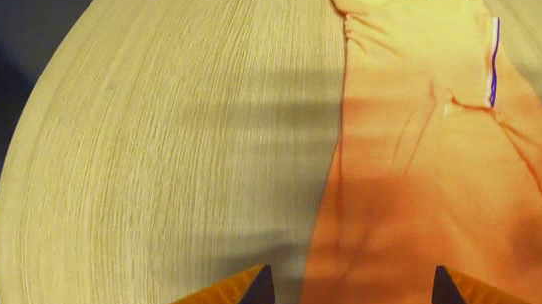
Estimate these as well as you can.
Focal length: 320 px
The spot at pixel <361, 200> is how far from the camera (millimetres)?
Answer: 230 mm.
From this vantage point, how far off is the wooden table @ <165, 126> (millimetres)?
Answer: 295 mm.
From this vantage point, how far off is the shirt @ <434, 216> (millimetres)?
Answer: 212 mm.
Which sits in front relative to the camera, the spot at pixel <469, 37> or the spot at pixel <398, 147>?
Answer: The spot at pixel <398, 147>.
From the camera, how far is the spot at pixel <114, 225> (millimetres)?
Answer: 253 mm.
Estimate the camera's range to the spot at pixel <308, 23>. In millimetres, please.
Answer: 338 mm.
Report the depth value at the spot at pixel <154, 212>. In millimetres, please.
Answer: 253 mm.
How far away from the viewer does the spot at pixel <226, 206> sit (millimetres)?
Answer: 247 mm.
